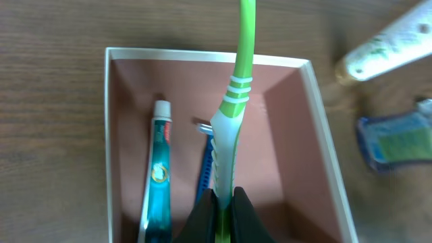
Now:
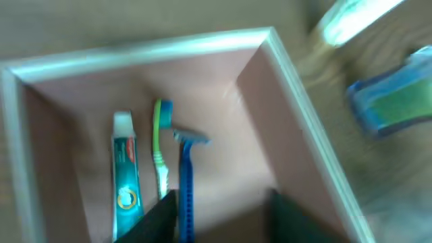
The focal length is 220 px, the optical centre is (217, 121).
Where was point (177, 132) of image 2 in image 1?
[204, 126]
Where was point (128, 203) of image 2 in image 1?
[160, 178]
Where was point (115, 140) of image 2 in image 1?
[156, 121]
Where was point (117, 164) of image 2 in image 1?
[155, 142]
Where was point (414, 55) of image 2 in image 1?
[421, 105]
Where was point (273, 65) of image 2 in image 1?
[305, 87]
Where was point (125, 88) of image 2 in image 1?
[176, 79]
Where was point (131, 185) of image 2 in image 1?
[164, 163]
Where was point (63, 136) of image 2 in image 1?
[116, 108]
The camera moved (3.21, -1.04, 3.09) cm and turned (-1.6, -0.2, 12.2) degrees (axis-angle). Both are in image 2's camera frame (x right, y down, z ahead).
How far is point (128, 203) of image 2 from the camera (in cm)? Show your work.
Match in image 1: (160, 178)
Lens distortion: small
Corrected for the turn = (160, 178) rotated by (1.6, 0.2, -12.2) degrees = (174, 182)
Shift in x = 174 - 128 = 46 px
Pixels from centre = 174 - 217 = -43 px
Depth = (focal length × move right - pixels from centre × move ahead) / shift = (220 × 3.21 - (-43) × 3.09) / 46 = (706.2 - (-132.87)) / 46 = 839.07 / 46 = 18.2 cm
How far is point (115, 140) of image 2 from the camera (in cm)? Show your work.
Match in image 1: (156, 121)
Lens distortion: small
Corrected for the turn = (156, 121) rotated by (1.6, 0.2, -12.2) degrees = (158, 128)
Shift in x = 158 - 115 = 43 px
Pixels from centre = 158 - 217 = -59 px
Depth = (focal length × move right - pixels from centre × move ahead) / shift = (220 × 3.21 - (-59) × 3.09) / 43 = (706.2 - (-182.31)) / 43 = 888.51 / 43 = 20.7 cm
